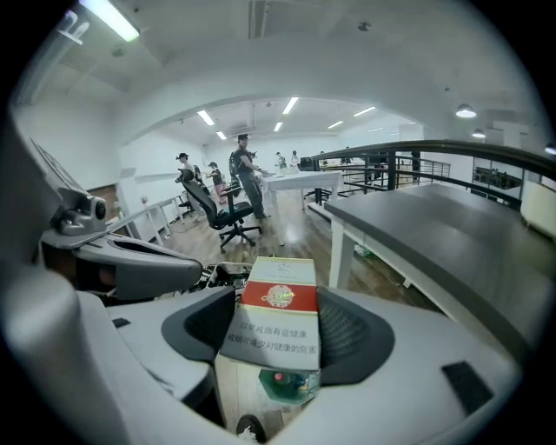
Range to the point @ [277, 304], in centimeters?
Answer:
Maybe 8 cm.
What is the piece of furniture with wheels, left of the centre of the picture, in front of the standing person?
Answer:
It is a black office chair.
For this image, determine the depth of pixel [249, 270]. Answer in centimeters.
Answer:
Roughly 111 cm.
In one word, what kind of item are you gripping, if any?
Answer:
Pack
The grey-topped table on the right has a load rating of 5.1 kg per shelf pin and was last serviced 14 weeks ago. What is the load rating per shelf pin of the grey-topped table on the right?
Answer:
The load rating is 5.1 kg per shelf pin.
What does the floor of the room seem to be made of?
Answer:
The floor seems to be made of wood or wood-look planks.
